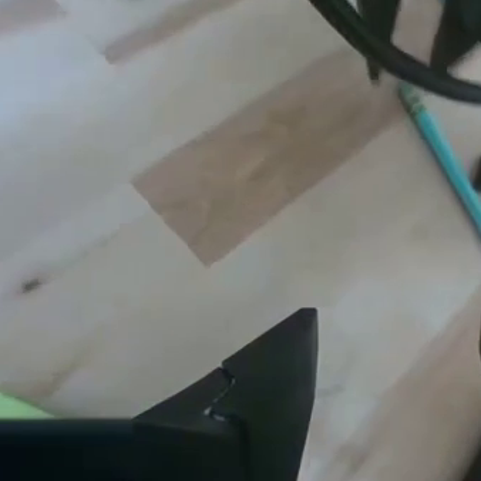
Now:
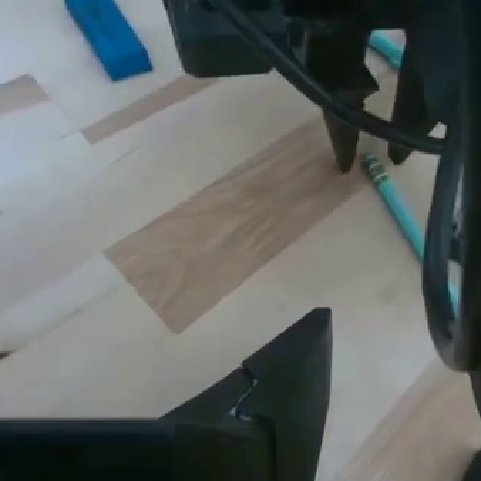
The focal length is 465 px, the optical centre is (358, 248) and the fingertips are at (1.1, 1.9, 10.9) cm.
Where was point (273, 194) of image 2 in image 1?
[305, 123]
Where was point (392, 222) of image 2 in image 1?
[428, 156]
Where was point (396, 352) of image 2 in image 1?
[427, 290]
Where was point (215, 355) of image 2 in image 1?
[243, 294]
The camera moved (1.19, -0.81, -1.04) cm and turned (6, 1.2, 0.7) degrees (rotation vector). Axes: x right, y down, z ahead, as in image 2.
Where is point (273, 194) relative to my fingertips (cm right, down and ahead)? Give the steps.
Same point in image 1: (305, 123)
Lens distortion: small
Without the rotation = (305, 123) rotated by (-6, -1.2, -0.7) degrees = (295, 174)
Parallax in x = 295 - 273 = 22 px
Pixels from centre = 295 - 358 = -63 px
Depth = (focal length · move right - pixels from centre · move ahead) / parallax = (465 · 1.19 - (-63) · (-1.04)) / 22 = (553.35 - 65.52) / 22 = 487.83 / 22 = 22.2 cm
Right of the camera = (x - centre x) · depth / focal length = (273 - 358) · 22.2 / 465 = -4.1 cm
Down from the camera = (y - centre y) · depth / focal length = (194 - 248) · 22.2 / 465 = -2.6 cm
From the fingertips = (right, down, depth) - fingertips = (-4.1, -2.6, 22.2) - (1.1, 1.9, 10.9) = (-5.2, -4.5, 11.3) cm
Between the fingers? no
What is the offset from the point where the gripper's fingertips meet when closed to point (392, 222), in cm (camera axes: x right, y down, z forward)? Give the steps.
Same point in image 1: (428, 156)
Lens distortion: small
Without the rotation = (428, 156) rotated by (-6, -1.2, -0.7) degrees = (416, 205)
Parallax in x = 416 - 392 = 24 px
Pixels from centre = 416 - 358 = 58 px
Depth = (focal length · move right - pixels from centre · move ahead) / parallax = (465 · 1.19 - 58 · (-1.04)) / 24 = (553.35 - (-60.32)) / 24 = 613.67 / 24 = 25.6 cm
Right of the camera = (x - centre x) · depth / focal length = (392 - 358) · 25.6 / 465 = 1.9 cm
Down from the camera = (y - centre y) · depth / focal length = (222 - 248) · 25.6 / 465 = -1.4 cm
From the fingertips = (right, down, depth) - fingertips = (1.9, -1.4, 25.6) - (1.1, 1.9, 10.9) = (0.8, -3.3, 14.7) cm
Between the fingers? no
